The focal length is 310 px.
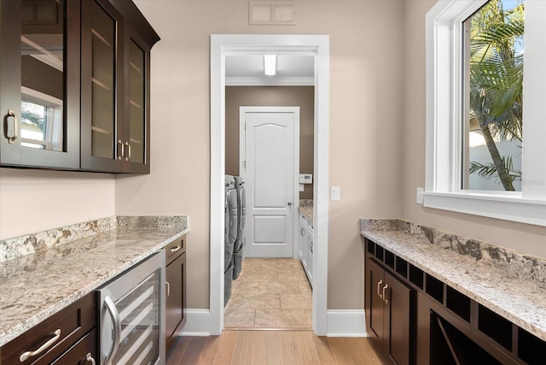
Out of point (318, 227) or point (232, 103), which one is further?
point (232, 103)

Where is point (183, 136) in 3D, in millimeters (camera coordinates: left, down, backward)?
(699, -361, -2451)

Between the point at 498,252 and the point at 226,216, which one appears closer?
the point at 498,252

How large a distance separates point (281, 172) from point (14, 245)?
3623 mm

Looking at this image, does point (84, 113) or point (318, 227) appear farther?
point (318, 227)

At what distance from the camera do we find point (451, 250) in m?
1.76

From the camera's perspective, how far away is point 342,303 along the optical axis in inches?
98.0

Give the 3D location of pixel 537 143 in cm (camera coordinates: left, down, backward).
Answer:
(-106, -16, -125)

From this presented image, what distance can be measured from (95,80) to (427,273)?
6.26 feet

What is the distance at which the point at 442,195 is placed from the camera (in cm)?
188

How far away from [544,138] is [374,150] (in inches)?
50.5

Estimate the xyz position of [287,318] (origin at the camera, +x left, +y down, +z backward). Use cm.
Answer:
(-13, 120, -277)

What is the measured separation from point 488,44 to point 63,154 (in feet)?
7.32

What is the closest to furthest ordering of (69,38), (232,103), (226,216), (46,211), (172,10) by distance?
(69,38)
(46,211)
(172,10)
(226,216)
(232,103)

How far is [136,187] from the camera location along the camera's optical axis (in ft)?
8.11

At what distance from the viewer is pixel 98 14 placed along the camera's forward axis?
1.65 m

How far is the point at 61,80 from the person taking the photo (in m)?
1.36

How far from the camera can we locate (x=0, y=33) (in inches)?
40.7

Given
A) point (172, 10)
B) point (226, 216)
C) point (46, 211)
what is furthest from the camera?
point (226, 216)

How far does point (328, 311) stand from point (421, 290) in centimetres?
110

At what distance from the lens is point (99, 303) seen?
3.90 feet

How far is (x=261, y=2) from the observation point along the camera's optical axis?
2.43 meters

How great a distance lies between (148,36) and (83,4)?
0.80 m
